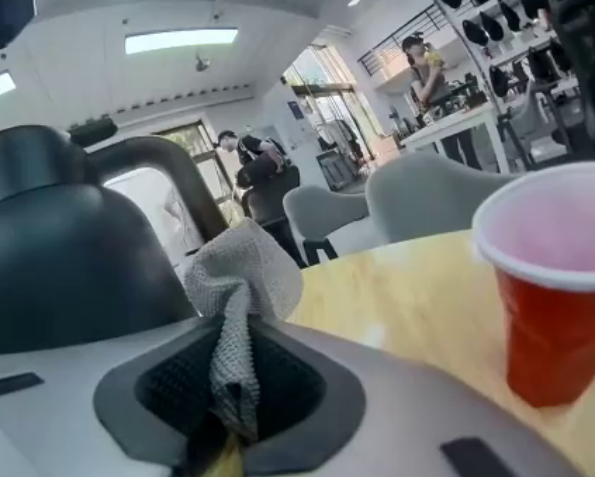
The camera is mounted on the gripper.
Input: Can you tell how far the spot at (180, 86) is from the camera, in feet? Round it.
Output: roughly 8 feet
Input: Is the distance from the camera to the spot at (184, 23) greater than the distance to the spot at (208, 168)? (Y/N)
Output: N
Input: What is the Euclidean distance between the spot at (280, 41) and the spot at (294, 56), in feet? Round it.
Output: roughly 1 foot
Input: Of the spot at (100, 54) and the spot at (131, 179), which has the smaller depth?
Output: the spot at (100, 54)
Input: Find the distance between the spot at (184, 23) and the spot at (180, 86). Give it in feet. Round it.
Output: roughly 4 feet
